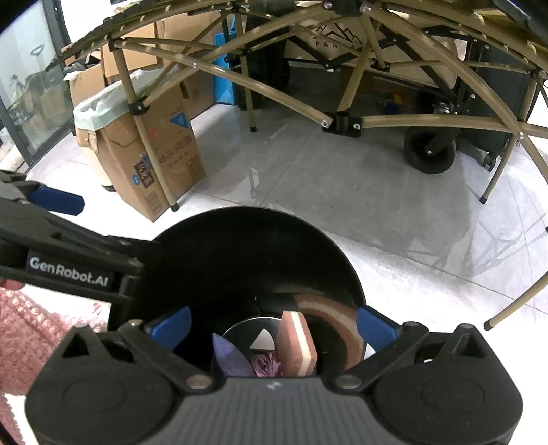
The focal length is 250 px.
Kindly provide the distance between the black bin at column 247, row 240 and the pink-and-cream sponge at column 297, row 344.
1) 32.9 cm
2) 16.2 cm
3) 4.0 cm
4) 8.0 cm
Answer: 2
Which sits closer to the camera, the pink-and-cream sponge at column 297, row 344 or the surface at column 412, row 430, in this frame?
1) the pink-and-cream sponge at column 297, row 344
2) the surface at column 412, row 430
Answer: 2
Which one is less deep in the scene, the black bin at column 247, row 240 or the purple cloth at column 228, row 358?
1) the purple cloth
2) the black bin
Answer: 2
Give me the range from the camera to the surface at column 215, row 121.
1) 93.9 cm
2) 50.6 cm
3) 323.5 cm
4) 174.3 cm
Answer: 1
